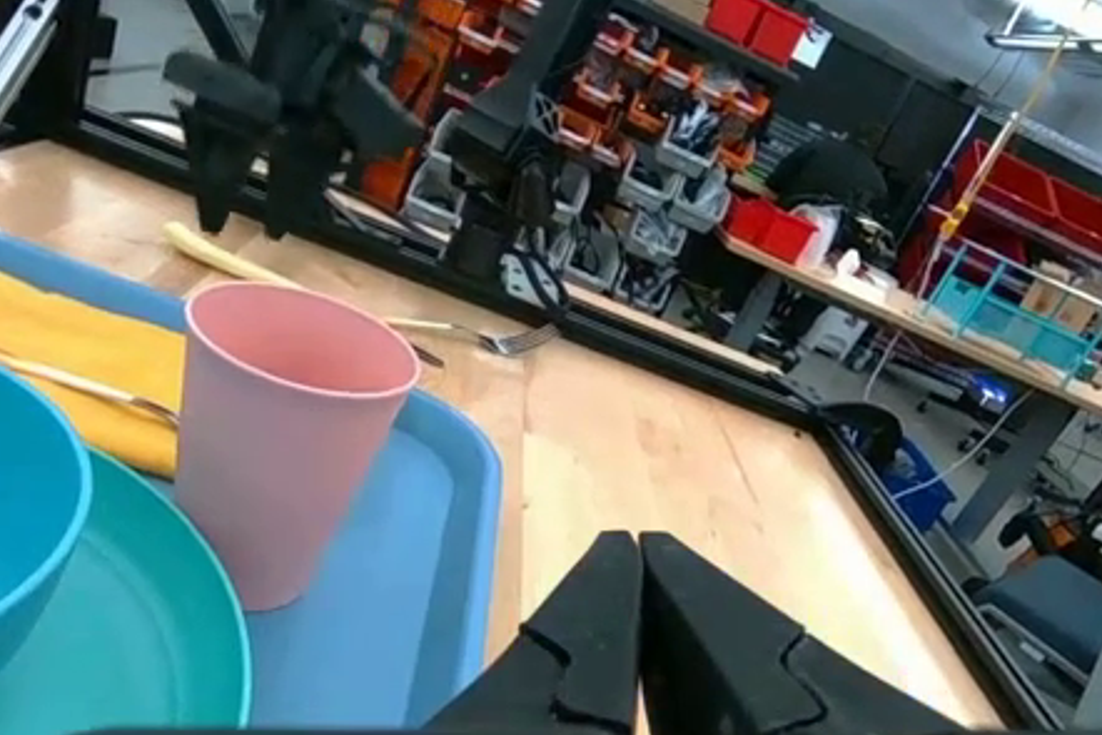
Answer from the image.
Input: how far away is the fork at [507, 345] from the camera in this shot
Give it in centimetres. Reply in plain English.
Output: The distance from the camera to the fork at [507, 345] is 65.2 cm.
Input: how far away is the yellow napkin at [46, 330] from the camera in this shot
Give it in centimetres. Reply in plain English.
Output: The distance from the camera to the yellow napkin at [46, 330] is 39.7 cm.
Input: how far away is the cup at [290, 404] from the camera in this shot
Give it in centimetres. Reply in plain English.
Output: The distance from the camera to the cup at [290, 404] is 25.0 cm.
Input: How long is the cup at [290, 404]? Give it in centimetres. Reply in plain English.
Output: The object referred to as the cup at [290, 404] is roughly 9.6 cm long.
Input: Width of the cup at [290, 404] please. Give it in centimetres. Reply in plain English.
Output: To fit around the cup at [290, 404], the fingers should spread 6.5 cm.
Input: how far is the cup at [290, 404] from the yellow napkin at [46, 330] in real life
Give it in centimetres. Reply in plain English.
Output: As the crow flies, the yellow napkin at [46, 330] to the cup at [290, 404] is 22.9 cm.
